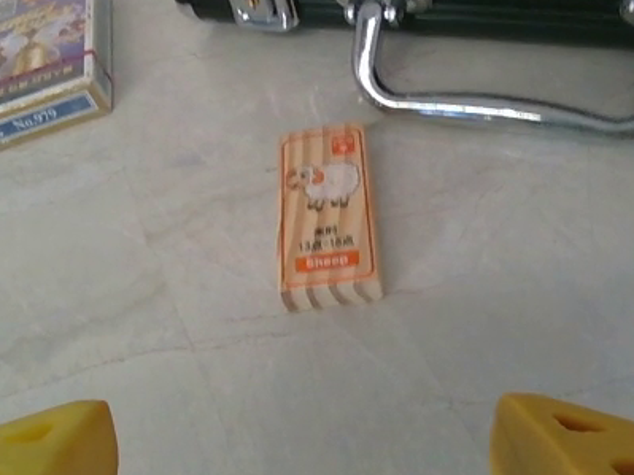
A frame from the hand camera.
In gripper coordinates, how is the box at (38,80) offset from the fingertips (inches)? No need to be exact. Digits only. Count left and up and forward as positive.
4, 0, 7
